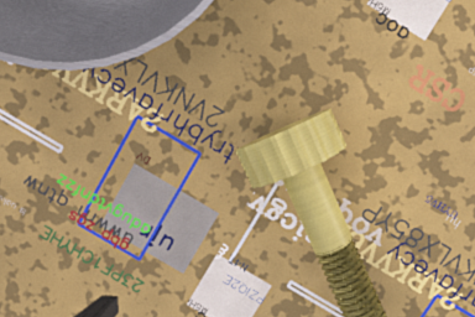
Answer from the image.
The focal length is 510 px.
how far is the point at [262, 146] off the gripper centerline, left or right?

Roughly 2.1 cm to the left.

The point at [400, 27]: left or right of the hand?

The answer is right.

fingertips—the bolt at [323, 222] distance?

The bolt at [323, 222] is 9.2 cm away.

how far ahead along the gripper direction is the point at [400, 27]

Around 13.0 cm to go.

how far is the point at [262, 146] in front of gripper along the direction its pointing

Close to 8.2 cm.

